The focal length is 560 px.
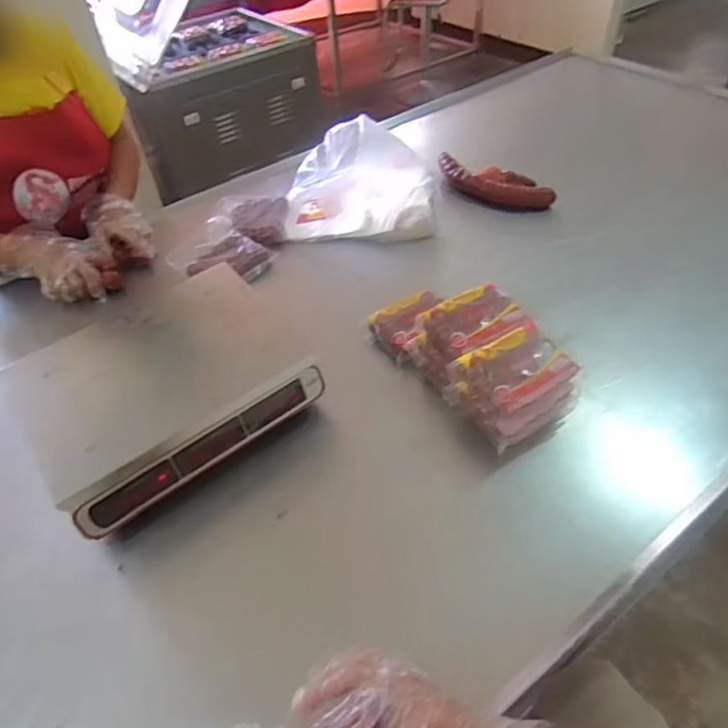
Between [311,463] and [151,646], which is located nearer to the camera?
[151,646]

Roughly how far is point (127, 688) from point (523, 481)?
0.53 m

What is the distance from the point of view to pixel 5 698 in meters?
0.56

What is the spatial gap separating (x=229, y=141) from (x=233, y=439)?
1523 mm

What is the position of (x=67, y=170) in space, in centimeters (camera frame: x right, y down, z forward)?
(-55.6, -36.2, 105.2)

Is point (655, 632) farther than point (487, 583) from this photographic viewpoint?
Yes

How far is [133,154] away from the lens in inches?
45.95

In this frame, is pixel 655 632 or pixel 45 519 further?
pixel 655 632

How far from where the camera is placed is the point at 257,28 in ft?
6.68

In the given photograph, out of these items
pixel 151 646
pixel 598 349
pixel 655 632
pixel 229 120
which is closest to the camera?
pixel 151 646

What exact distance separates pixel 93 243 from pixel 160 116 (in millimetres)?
954

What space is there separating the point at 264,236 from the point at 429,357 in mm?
456

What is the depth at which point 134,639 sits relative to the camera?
0.60 metres

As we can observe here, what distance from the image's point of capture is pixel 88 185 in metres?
1.09

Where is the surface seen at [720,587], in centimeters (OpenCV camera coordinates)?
(85.3, 53.5, 134.3)

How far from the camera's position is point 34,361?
701 mm

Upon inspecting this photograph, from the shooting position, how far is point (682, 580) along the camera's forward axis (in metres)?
1.37

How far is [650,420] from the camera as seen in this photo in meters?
0.83

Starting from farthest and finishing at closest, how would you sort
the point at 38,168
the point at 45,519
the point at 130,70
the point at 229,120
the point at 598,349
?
the point at 229,120 → the point at 130,70 → the point at 38,168 → the point at 598,349 → the point at 45,519

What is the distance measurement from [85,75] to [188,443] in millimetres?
812

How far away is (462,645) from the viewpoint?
705 mm

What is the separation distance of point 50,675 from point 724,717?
129.6cm

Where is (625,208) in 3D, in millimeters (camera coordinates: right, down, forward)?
(454, -270, 976)
